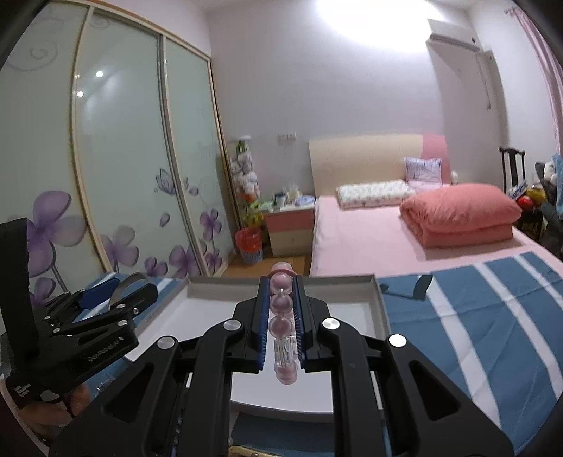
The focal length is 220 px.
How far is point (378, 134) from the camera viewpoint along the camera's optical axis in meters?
1.82

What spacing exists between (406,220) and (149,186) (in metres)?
1.64

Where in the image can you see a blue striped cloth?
(493, 316)

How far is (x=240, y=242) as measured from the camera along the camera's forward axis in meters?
1.98

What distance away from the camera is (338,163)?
194.5 cm

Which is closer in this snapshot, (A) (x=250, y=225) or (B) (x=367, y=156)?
(B) (x=367, y=156)

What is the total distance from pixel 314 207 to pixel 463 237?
1241 millimetres

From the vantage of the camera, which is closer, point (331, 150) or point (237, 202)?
point (331, 150)

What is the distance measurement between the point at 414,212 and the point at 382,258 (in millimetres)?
401

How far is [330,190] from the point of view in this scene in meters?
2.04

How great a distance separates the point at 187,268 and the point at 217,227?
1.847 feet

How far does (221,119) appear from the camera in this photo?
81.32 inches

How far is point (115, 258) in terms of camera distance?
87.6 cm

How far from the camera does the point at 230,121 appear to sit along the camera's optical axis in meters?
2.06

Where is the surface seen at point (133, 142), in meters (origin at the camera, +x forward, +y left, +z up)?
(1.018, 0.897, 0.519)

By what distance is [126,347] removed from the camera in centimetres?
9.8

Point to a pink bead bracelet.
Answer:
(281,324)

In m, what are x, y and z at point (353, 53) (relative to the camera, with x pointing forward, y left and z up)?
(1.572, -0.729, 1.764)

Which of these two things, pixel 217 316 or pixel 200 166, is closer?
pixel 217 316
